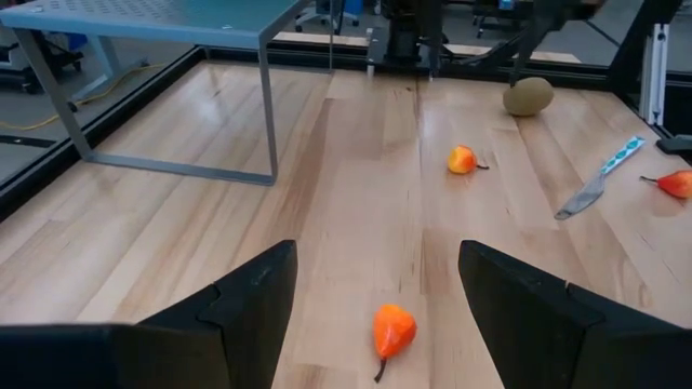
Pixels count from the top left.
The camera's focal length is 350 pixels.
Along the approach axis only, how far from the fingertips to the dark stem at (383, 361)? 87 millimeters
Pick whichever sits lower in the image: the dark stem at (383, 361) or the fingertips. the dark stem at (383, 361)
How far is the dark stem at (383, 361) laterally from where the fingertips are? right by 13 millimeters
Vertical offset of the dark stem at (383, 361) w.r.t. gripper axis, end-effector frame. down by 129 millimeters
